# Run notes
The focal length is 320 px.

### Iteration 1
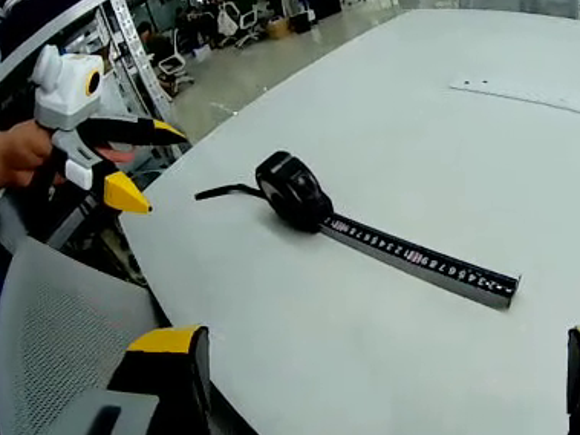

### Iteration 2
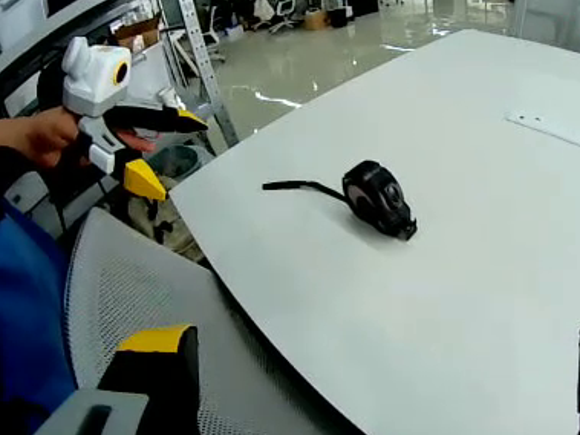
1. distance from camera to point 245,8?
4.915 m
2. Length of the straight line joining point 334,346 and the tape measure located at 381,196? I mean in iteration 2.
0.188 m
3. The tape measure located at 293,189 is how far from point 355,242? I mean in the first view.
0.090 m
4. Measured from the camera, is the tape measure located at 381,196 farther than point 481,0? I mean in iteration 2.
no
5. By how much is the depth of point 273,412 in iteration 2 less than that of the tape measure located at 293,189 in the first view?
0.079 m
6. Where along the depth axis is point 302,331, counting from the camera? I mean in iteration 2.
0.362 m
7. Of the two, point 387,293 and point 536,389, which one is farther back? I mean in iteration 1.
point 387,293
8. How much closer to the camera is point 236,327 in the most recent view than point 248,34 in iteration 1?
4.291 m
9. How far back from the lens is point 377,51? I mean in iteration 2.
3.058 m
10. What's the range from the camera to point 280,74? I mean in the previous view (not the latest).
3.177 m
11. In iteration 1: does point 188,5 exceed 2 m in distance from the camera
yes
